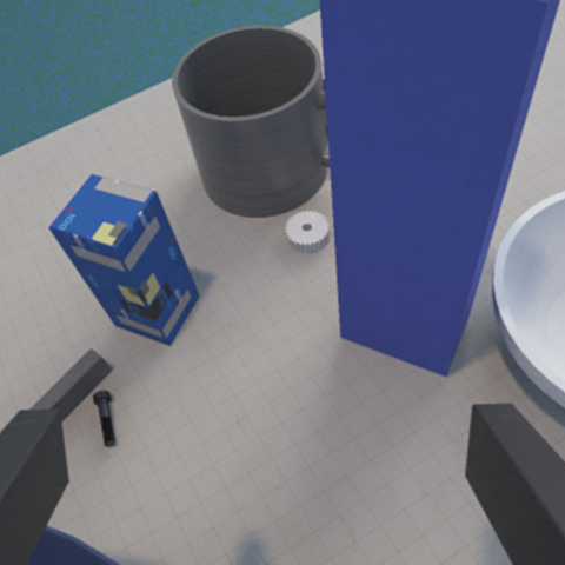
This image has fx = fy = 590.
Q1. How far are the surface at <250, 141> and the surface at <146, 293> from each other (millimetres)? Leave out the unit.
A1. 101

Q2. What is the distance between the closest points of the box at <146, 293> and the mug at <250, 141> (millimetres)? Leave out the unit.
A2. 63

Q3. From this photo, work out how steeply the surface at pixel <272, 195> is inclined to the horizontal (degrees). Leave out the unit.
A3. 90

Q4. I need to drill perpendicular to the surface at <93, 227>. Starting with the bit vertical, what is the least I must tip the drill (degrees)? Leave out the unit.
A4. 0

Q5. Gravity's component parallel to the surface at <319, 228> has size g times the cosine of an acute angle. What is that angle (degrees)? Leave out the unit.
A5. 89

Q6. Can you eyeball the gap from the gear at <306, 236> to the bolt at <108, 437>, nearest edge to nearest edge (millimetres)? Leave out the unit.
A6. 132

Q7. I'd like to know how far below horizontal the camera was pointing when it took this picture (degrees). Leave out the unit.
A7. 55

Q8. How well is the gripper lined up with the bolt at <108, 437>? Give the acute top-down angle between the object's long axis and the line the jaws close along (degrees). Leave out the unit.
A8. 72

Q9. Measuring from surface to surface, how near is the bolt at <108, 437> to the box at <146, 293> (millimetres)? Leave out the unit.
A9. 37

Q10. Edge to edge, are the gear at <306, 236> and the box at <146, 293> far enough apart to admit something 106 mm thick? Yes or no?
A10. no

